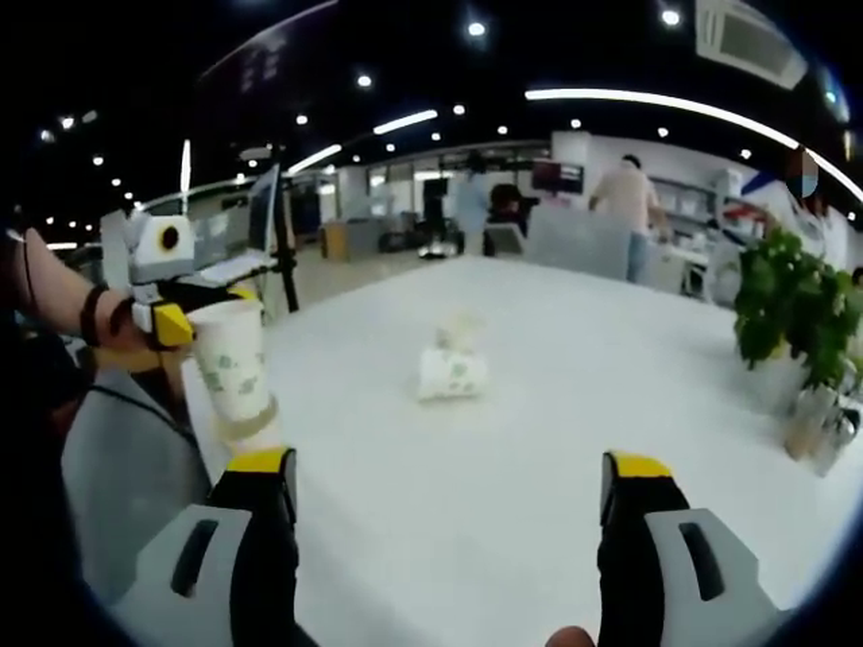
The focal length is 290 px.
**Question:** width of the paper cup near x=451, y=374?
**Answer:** approximately 5.8 centimeters

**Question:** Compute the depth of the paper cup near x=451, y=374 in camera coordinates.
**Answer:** approximately 35.1 centimeters

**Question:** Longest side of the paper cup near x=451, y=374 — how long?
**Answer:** approximately 8.7 centimeters

